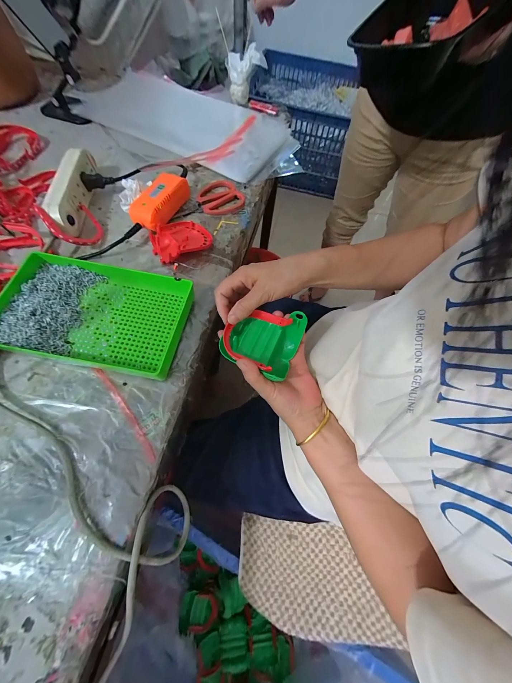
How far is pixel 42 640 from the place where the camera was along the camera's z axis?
0.212 metres

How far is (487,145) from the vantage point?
486 millimetres

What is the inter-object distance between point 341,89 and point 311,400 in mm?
1939

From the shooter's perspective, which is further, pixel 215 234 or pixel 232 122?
pixel 232 122

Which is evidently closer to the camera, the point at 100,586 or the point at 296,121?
the point at 100,586

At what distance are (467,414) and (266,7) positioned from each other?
2.656ft

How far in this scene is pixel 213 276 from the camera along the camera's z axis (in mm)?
391

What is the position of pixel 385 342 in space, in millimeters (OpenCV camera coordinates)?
(121, 1, 214)

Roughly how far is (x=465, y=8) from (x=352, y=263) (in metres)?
0.409

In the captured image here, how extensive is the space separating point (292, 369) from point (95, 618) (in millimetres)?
325

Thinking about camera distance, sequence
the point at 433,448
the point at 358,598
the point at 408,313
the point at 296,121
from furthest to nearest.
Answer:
the point at 296,121 > the point at 358,598 > the point at 408,313 > the point at 433,448

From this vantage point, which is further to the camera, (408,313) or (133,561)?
(133,561)

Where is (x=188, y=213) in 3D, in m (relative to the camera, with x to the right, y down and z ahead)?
(-0.128, -0.243, 0.440)

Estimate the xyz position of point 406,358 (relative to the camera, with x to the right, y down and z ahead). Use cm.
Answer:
(12.3, 1.4, 18.8)

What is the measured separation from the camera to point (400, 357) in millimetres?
194

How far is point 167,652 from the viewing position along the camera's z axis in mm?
624

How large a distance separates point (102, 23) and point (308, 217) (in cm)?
135.9

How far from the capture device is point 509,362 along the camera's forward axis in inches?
5.60

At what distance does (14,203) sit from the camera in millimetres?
408

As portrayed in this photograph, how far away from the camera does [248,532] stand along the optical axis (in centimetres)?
45.6

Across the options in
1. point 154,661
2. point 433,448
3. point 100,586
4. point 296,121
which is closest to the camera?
point 433,448

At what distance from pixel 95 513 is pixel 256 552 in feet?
1.130

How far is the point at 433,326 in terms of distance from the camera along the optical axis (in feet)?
0.582
